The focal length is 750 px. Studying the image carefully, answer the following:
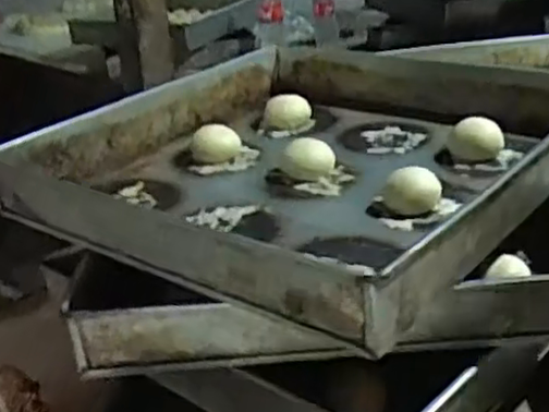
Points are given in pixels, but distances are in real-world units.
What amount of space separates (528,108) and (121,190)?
41.4 centimetres

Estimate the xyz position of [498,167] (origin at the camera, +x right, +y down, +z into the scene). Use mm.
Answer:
(204, -35, 684)

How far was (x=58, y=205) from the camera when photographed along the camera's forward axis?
59.3cm

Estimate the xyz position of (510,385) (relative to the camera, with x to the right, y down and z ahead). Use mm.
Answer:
(213, 162, 678)

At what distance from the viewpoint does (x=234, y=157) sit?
75.3cm

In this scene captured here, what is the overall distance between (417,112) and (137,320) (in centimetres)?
42.4

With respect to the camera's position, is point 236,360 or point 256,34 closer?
point 236,360

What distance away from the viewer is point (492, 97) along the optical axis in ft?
2.475

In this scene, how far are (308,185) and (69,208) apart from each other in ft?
0.692

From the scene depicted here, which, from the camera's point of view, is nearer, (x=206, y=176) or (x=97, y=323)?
(x=97, y=323)

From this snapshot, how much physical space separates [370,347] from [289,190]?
0.877 feet

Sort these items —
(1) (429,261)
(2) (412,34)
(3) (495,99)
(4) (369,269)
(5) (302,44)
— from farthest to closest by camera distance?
(5) (302,44), (2) (412,34), (3) (495,99), (4) (369,269), (1) (429,261)

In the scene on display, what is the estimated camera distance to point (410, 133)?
76.8cm

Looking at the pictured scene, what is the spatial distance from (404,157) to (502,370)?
21.5 centimetres

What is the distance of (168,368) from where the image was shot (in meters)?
0.532

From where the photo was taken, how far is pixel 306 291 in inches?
17.16

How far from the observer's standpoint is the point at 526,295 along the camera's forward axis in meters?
0.511

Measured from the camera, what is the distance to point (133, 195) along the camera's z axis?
0.685m

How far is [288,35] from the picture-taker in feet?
7.531

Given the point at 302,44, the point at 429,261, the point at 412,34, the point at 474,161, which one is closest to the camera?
the point at 429,261

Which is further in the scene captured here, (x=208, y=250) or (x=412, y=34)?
(x=412, y=34)

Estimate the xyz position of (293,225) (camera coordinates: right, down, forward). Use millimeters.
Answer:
(15, 15, 601)

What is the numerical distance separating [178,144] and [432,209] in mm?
328
